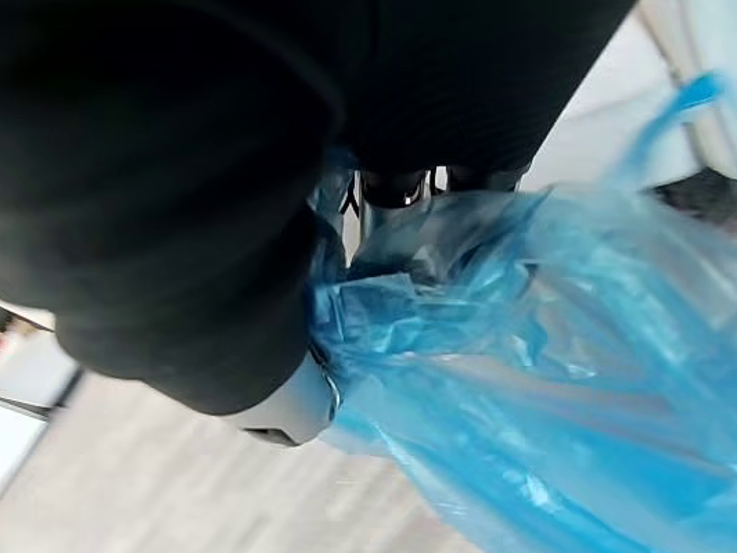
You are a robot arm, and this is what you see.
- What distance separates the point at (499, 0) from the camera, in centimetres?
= 5.2
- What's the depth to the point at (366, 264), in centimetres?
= 11.4
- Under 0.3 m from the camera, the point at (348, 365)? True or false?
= true
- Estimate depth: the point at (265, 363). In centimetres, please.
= 7.9
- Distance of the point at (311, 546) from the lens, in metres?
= 0.753
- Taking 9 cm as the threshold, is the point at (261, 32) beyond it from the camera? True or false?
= false
